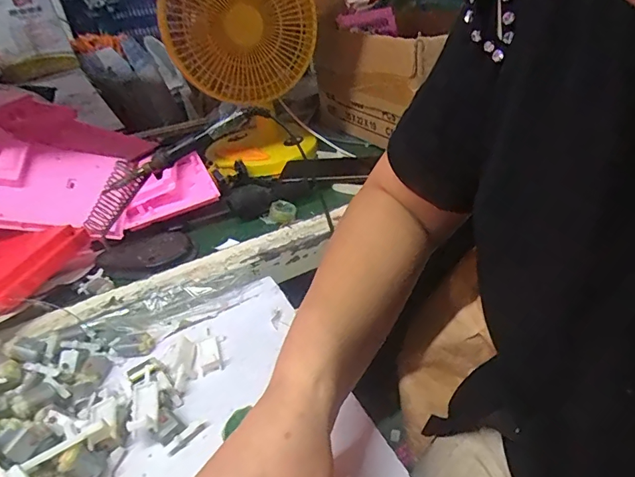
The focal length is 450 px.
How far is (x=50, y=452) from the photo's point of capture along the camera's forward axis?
33.3cm

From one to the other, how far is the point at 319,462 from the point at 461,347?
0.747 m

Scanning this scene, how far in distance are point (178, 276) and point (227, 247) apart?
0.071m

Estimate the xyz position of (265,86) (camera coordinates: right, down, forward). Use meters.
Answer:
(-0.078, -0.232, 0.691)

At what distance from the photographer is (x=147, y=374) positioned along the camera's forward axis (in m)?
0.391

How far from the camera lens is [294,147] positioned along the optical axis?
77.5cm

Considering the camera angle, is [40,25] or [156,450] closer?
[156,450]

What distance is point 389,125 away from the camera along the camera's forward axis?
28.73 inches

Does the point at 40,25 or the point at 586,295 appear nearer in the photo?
the point at 586,295

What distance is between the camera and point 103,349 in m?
0.436

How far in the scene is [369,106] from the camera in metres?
0.737

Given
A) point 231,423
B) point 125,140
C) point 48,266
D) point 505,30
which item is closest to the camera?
point 505,30

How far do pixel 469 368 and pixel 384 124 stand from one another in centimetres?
53.9

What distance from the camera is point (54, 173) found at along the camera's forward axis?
1.944 feet

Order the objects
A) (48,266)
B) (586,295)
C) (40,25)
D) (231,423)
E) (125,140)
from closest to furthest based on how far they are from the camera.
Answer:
(231,423), (586,295), (48,266), (125,140), (40,25)

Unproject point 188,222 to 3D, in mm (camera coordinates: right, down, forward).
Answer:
(-173, -22, 626)

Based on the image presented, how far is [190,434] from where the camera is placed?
0.353m

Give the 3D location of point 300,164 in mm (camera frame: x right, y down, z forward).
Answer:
(-25, -119, 725)

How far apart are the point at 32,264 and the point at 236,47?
40.7 cm

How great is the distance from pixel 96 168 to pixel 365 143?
1.407 ft

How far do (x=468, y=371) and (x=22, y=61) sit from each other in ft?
6.031

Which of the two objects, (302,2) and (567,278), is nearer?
(567,278)

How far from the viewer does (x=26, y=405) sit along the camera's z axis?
36.6 cm
